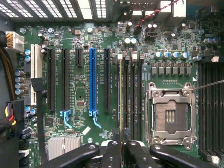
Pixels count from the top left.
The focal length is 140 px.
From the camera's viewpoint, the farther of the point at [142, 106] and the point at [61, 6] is the point at [142, 106].
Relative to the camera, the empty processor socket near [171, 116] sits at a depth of 208 millimeters.
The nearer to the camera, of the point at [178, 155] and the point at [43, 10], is the point at [178, 155].
